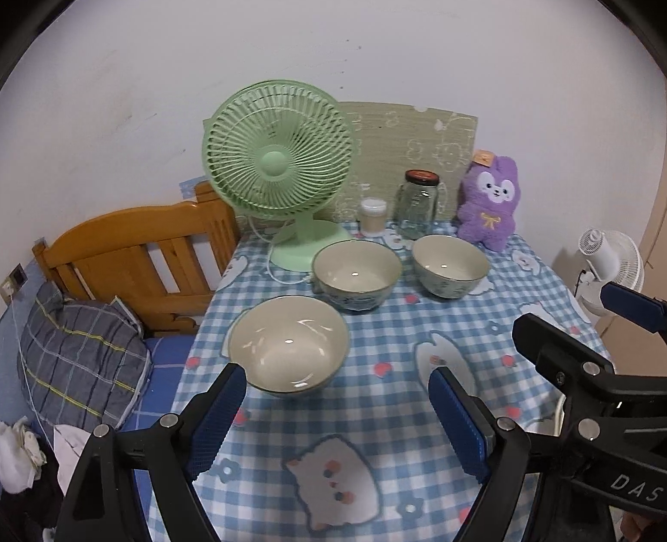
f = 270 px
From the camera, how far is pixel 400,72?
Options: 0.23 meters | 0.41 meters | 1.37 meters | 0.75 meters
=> 0.41 meters
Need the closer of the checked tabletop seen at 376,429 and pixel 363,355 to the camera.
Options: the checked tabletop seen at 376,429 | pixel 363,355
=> the checked tabletop seen at 376,429
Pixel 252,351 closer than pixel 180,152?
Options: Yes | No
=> Yes
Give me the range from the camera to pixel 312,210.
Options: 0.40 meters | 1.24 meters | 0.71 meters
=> 0.40 meters
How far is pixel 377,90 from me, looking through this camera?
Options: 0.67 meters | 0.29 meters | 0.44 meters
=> 0.44 meters
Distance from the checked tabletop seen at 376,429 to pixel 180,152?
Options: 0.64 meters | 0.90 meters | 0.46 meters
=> 0.64 meters
